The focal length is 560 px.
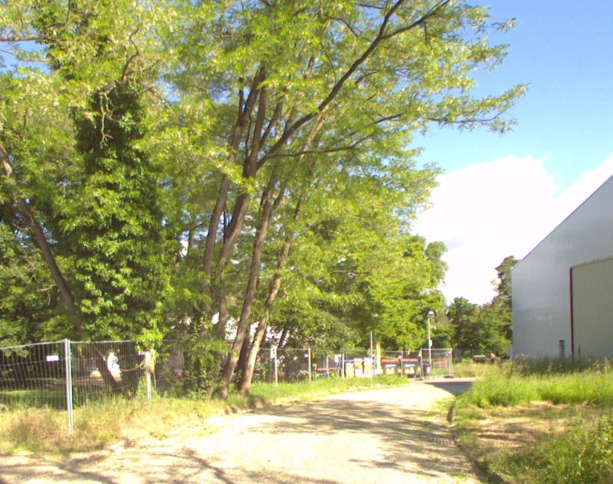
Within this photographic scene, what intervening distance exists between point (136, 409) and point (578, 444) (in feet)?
27.3

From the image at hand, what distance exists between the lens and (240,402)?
17113 millimetres

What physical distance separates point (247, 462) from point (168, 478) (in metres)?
1.64

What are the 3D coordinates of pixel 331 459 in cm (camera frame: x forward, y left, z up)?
(843, -37, -327)

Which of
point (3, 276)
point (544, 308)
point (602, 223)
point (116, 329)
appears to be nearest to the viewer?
point (116, 329)

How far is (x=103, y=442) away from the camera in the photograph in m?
9.37

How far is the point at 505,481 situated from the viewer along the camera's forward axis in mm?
6992

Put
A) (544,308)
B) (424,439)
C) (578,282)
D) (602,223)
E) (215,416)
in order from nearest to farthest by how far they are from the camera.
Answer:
1. (424,439)
2. (215,416)
3. (578,282)
4. (602,223)
5. (544,308)

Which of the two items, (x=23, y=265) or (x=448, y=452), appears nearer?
(x=448, y=452)

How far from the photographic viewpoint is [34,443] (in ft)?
30.1

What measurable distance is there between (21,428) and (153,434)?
2787mm

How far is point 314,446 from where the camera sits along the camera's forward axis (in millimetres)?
9591

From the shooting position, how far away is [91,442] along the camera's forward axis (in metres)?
9.31

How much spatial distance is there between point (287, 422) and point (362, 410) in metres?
3.73

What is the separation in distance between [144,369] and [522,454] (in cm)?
968

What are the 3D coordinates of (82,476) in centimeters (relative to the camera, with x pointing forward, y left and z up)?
(678, 303, -308)

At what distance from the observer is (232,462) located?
802 cm

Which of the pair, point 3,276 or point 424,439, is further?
point 3,276

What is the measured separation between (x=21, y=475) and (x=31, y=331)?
2253cm

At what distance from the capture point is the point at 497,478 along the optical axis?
729 cm

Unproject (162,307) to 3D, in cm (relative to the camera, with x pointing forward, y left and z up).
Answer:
(1329, 355, -150)

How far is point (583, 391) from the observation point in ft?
52.6

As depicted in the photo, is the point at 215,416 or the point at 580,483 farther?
the point at 215,416
